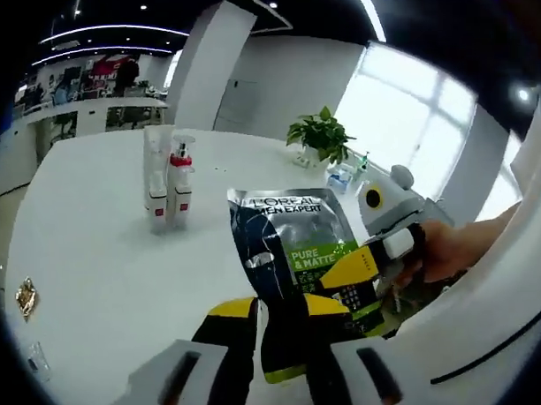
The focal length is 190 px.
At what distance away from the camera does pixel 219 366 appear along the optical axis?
0.045 m

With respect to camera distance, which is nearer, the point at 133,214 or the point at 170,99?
the point at 133,214

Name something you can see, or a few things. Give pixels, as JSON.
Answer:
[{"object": "desk", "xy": [101, 254]}]

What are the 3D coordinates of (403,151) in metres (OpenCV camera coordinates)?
(1.629, -0.659, 1.819)

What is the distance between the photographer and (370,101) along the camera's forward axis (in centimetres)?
192.2

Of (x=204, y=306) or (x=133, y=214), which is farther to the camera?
(x=133, y=214)

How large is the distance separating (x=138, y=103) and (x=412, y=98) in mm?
3409

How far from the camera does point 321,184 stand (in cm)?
90.5

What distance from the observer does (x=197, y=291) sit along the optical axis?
0.236 metres

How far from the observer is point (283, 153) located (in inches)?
46.79

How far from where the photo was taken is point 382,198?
0.191 meters

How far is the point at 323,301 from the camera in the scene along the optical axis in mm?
91

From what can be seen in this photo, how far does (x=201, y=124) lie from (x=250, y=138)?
1.744 meters

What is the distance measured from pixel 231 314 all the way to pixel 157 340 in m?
0.172

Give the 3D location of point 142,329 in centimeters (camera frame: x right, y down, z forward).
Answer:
(-16.1, 15.4, 14.9)

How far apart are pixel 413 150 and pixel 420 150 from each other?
100mm

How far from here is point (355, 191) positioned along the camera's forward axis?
1073mm

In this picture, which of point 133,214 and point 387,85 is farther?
point 387,85
